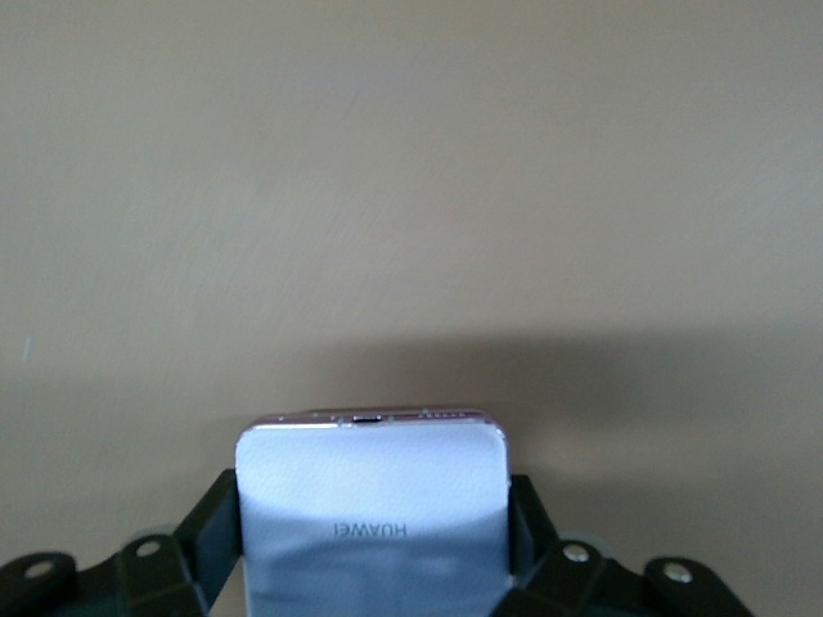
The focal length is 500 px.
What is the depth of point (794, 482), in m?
0.162
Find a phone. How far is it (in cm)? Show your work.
Position in the image: (376, 508)
Edges: (241, 512), (507, 512)
Apparent size = 507 - 241 = 266 px
True size ≈ 7.3 cm
Distance from the camera = focal length * true size / apparent size = 500 * 7.3 / 266 = 13.7 cm
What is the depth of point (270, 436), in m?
0.136
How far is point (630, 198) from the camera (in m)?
0.162
